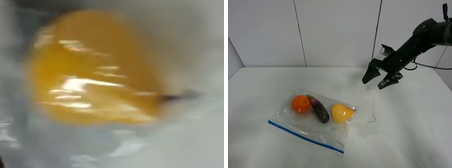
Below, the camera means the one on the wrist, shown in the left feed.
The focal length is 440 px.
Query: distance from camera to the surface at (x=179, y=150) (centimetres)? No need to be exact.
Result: 29 centimetres.
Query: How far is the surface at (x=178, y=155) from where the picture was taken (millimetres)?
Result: 295 millimetres.
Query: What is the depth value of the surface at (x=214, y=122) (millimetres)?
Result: 271 millimetres.
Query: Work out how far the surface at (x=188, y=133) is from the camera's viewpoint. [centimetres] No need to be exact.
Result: 29 centimetres.
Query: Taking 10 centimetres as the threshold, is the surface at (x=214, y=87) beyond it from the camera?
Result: Yes.
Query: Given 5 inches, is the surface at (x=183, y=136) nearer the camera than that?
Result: No.
